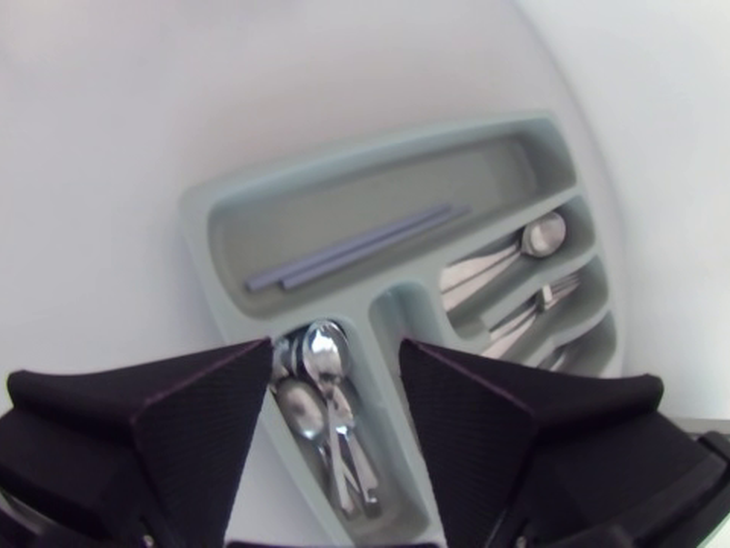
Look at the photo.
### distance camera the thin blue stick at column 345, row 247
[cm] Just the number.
23.4

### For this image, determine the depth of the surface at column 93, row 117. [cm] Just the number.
16.2

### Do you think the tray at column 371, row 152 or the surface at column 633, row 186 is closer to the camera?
tray at column 371, row 152

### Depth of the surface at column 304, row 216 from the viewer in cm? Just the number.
22.4

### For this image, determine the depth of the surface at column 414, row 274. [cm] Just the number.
20.7

